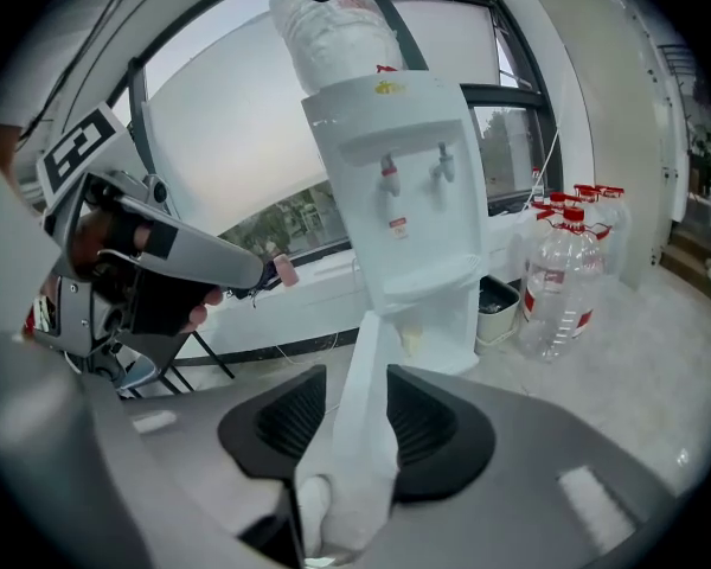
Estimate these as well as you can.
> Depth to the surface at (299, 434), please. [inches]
3.0 inches.
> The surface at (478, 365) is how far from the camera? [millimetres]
Maybe 555 millimetres.
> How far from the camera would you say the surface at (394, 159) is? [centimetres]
Looks like 27.6 centimetres.
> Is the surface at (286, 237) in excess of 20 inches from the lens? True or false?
true
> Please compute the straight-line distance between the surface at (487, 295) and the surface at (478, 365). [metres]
Estimated: 0.277 metres.
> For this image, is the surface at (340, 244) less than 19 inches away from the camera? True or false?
false
